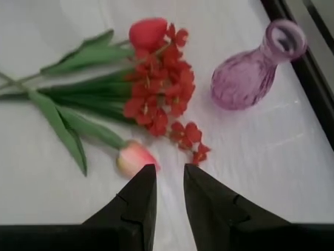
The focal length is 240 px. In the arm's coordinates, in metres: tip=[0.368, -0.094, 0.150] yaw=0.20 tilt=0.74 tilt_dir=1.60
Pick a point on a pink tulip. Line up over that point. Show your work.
Pink tulip: at (134, 157)
Spot straight below the gripper: (136, 203)
Gap right in the image ≈ -0.005 m
Gap up in the image ≈ 0.040 m
Image right, in the arm's axes = (cos(yaw), sin(yaw)) = (cos(0.20), sin(0.20)) = (0.980, 0.199)
Image up, in the arm's axes = (-sin(yaw), cos(yaw)) = (-0.199, 0.980)
Move = gap right × image right + gap up × image up = -0.005 × (0.980, 0.199) + 0.040 × (-0.199, 0.980) = (-0.013, 0.038) m
Target = tip + move = (0.368, -0.094) + (-0.013, 0.038) = (0.355, -0.056) m
Distance to move = √((-0.013)² + 0.038²) = 0.040 m
Lined up to begin with (within 0.02 m)? 0.040 ≥ 0.02, so no
